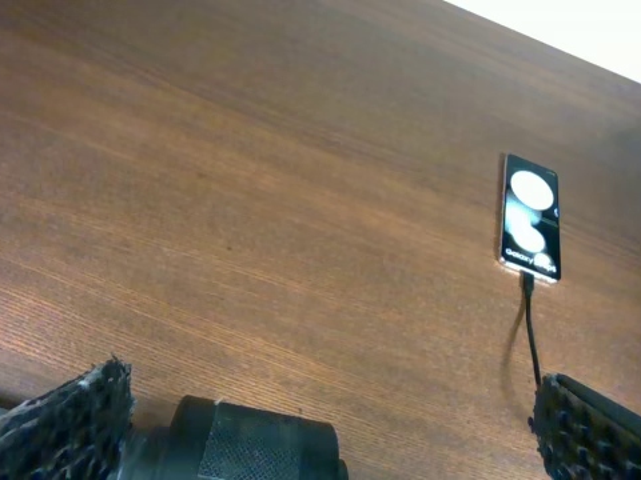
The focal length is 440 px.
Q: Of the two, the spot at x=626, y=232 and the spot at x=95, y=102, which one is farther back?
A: The spot at x=626, y=232.
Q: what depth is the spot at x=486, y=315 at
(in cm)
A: 41 cm.
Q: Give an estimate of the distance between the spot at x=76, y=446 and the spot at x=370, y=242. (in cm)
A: 36 cm.
